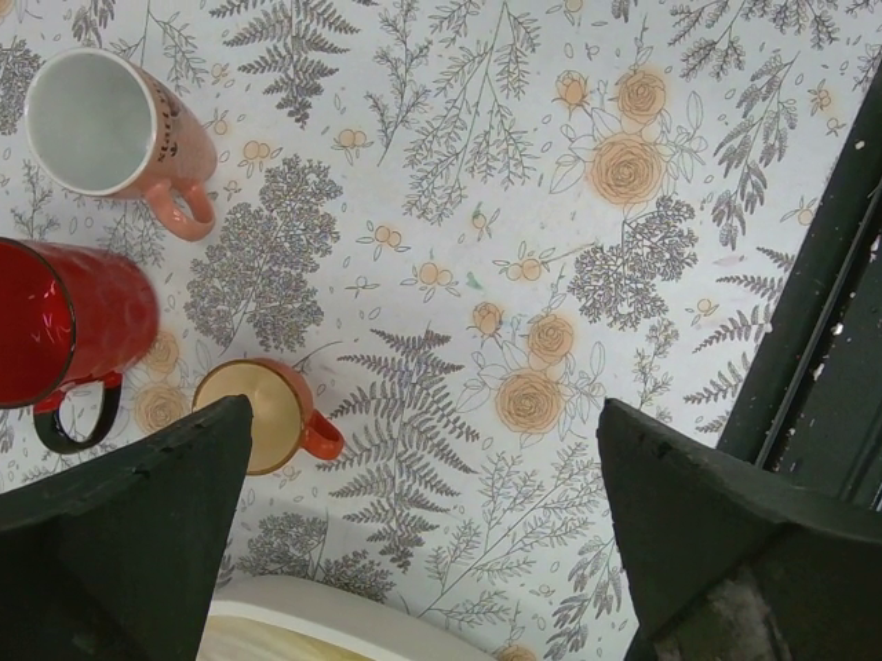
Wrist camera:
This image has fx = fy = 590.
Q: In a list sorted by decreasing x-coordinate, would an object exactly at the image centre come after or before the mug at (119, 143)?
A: before
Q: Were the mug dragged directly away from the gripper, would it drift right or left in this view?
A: left
